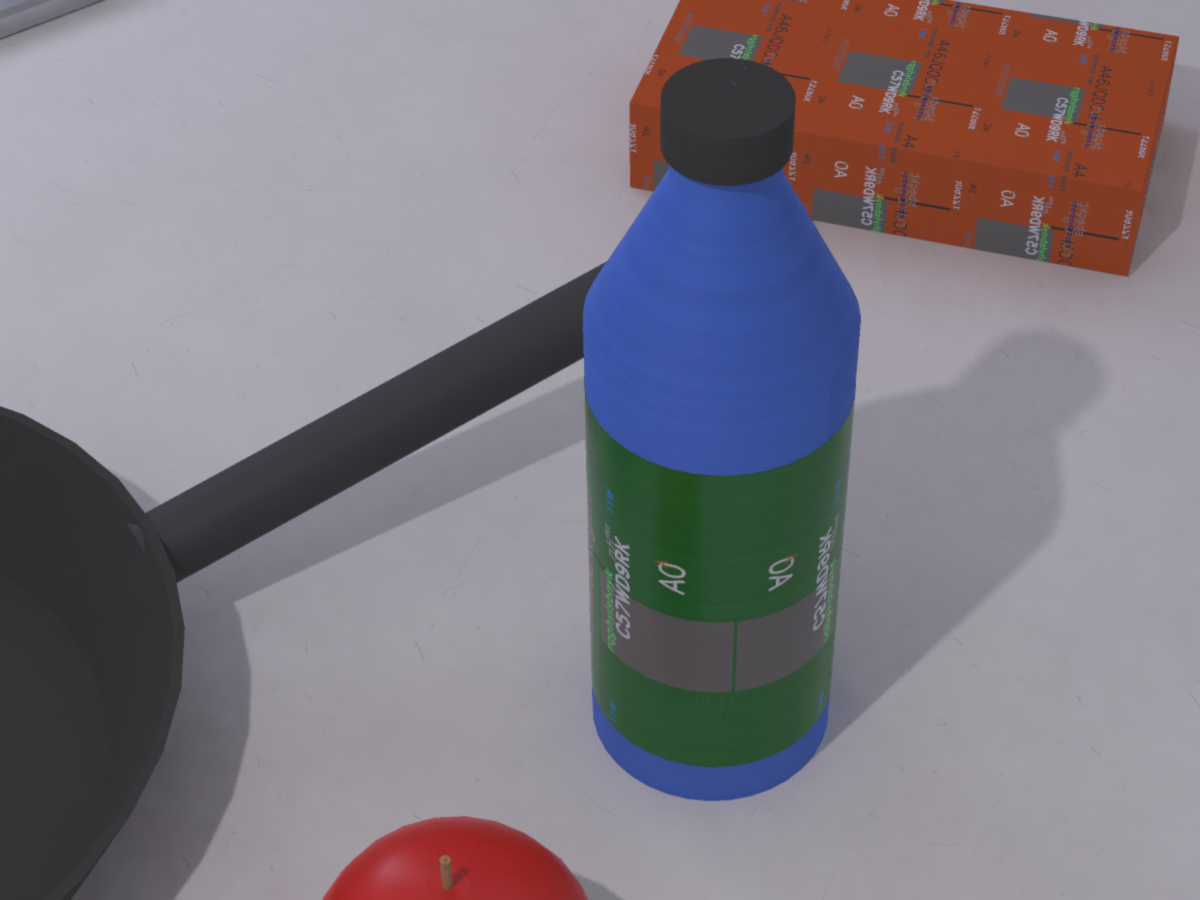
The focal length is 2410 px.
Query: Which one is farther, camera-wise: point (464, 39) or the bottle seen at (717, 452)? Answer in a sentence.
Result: It's point (464, 39).
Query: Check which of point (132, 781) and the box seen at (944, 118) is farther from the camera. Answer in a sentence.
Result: It would be the box seen at (944, 118).
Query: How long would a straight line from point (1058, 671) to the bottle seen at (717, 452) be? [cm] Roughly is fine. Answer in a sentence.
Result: That's roughly 17 cm.
